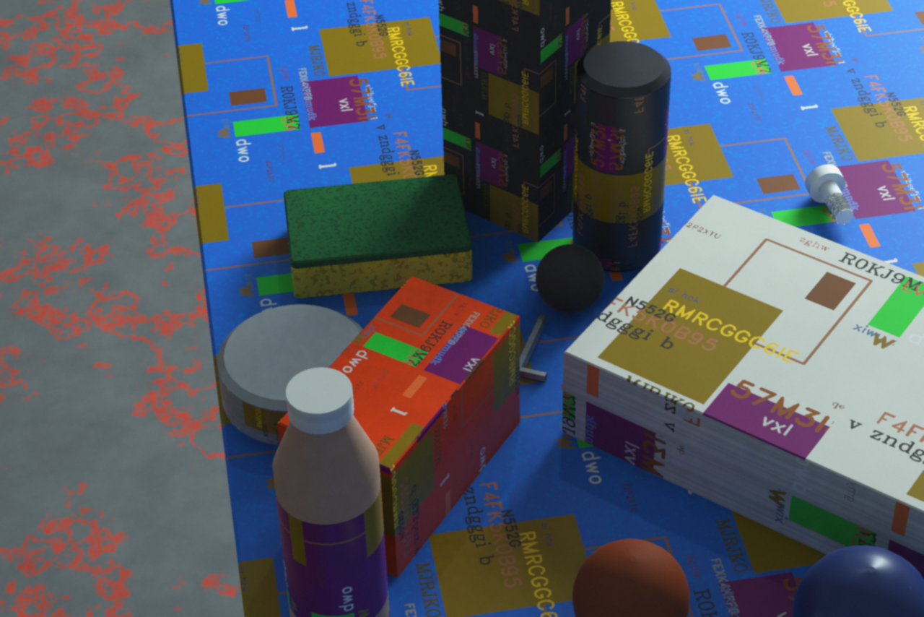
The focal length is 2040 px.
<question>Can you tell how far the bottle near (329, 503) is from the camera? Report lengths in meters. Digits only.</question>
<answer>0.93</answer>
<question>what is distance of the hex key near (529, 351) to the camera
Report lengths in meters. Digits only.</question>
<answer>1.15</answer>
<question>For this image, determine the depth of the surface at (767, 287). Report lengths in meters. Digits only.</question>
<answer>1.10</answer>
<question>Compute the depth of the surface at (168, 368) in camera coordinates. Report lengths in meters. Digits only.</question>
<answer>2.16</answer>
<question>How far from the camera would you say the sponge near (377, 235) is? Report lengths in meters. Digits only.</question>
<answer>1.19</answer>
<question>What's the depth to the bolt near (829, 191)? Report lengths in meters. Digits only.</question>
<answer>1.23</answer>
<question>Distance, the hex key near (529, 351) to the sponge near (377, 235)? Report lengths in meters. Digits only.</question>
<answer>0.12</answer>
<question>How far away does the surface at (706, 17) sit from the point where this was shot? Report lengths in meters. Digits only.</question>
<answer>1.41</answer>
